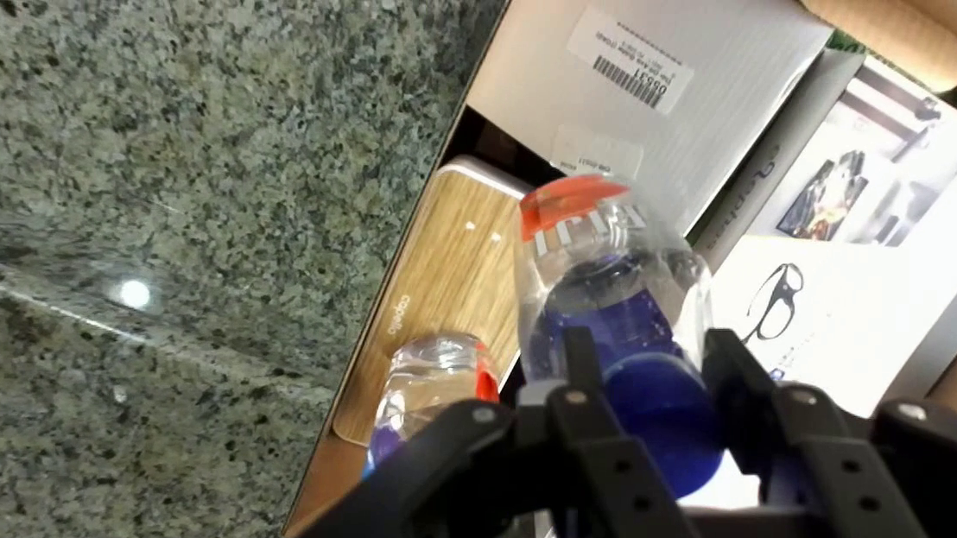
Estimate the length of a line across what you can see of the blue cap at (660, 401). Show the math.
Real size: about 3.4 cm
Endpoints: (632, 355), (708, 480)
Size in pixels = sqrt((708 - 632)^2 + (480 - 355)^2) = 146 px
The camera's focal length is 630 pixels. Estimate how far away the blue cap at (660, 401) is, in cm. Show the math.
Distance from the camera = focal length * real size / size in pixels = 630 * 3.4 / 146 = 14.7 cm
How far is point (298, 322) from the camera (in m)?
0.574
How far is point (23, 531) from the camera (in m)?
0.509
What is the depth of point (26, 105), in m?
0.488
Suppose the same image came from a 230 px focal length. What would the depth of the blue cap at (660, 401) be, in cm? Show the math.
Distance from the camera = focal length * real size / size in pixels = 230 * 3.4 / 146 = 5.4 cm
